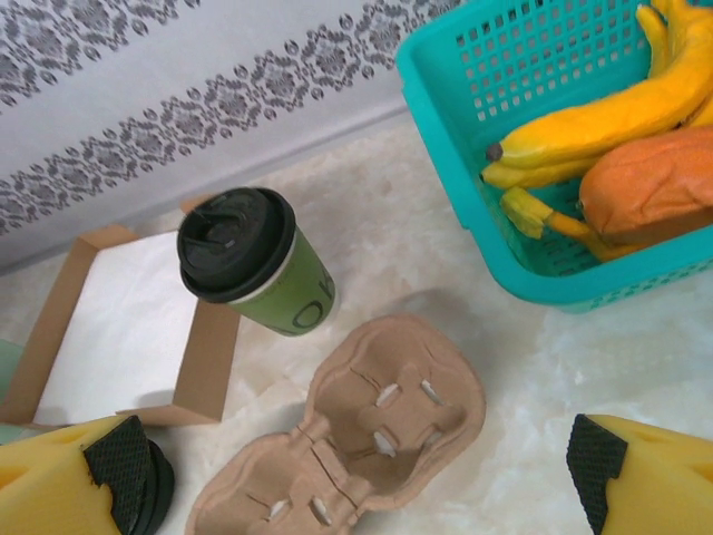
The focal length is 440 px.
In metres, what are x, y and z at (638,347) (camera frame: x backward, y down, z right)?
(-0.268, 0.046, 0.174)

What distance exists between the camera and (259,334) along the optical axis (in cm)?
39.3

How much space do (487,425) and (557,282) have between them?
12.3 centimetres

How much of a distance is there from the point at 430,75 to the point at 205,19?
8.74 inches

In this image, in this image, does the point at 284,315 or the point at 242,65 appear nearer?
the point at 284,315

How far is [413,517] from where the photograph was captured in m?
0.270

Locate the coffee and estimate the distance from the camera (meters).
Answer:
(253, 269), 0.272 meters

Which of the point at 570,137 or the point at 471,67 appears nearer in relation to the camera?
the point at 570,137

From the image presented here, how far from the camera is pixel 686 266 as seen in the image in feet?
0.611

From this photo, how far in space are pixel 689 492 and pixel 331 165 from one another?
1.439ft

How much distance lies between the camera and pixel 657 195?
0.744ft

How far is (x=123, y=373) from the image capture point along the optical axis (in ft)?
1.283

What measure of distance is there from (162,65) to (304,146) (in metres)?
0.170

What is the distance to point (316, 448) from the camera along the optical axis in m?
0.272

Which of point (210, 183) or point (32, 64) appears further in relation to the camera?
point (210, 183)

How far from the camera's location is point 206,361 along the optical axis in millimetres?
358

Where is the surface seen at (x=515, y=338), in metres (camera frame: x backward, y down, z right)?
(-0.301, 0.045, 0.109)

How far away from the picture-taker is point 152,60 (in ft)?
1.429

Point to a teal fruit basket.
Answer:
(455, 145)
